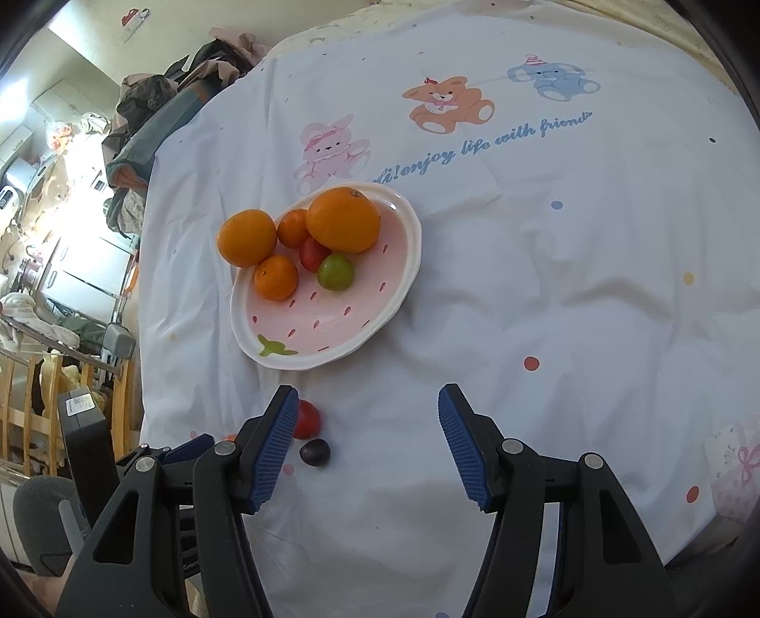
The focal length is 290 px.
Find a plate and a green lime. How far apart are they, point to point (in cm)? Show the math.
Plate: pixel (315, 327), depth ≈ 25.5 cm
Green lime: pixel (336, 271), depth ≈ 24.5 cm
Difference in the image plane ≈ 5.1 cm
Depth difference = 25.5 - 24.5 = 1.0 cm
Total distance = √(difference in the image plane² + depth difference²) = √(5.1² + 1.0²) = 5.2 cm
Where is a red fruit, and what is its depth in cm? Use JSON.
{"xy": [309, 423], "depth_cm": 20.5}
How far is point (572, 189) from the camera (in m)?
0.186
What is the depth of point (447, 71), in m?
0.304
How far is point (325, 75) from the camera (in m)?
0.434
